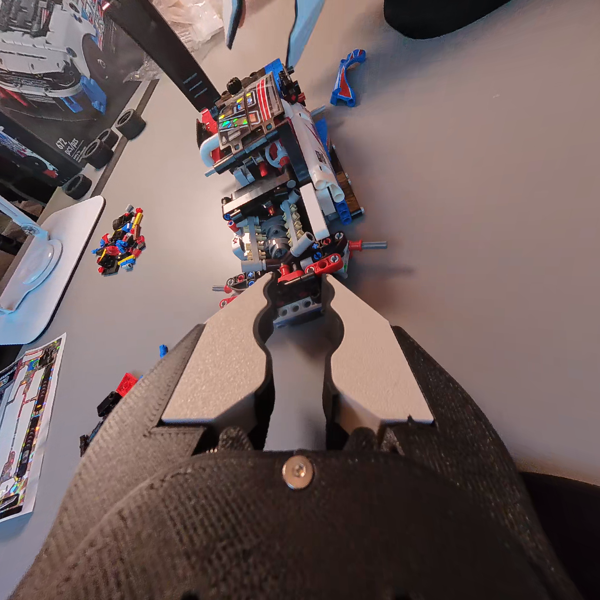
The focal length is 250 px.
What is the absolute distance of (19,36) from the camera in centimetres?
37.3

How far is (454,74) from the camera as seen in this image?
20.5 centimetres

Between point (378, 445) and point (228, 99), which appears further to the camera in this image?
point (228, 99)

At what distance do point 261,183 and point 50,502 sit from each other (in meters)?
0.293

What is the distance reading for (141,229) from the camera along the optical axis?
304 millimetres

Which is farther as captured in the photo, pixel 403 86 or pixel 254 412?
pixel 403 86

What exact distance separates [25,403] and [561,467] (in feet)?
1.357

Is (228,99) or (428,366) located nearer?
(428,366)

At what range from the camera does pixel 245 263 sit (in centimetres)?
16.4

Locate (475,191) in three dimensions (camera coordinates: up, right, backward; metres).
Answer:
(0.070, 0.113, -0.162)

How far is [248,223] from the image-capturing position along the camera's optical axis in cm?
17.3

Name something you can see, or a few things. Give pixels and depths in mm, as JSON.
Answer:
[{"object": "part-built lego car", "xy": [269, 182], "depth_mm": 167}, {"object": "sticker sheet", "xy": [26, 422], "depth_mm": 242}, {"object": "black hood panel", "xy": [168, 55], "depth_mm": 175}]

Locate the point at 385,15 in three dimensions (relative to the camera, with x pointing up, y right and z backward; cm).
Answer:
(29.8, 9.0, -26.4)

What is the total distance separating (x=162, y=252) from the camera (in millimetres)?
269

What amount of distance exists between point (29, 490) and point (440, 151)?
42.2cm

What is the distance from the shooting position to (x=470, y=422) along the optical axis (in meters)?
0.063

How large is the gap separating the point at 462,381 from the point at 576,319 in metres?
0.059

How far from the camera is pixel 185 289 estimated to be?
0.233 metres
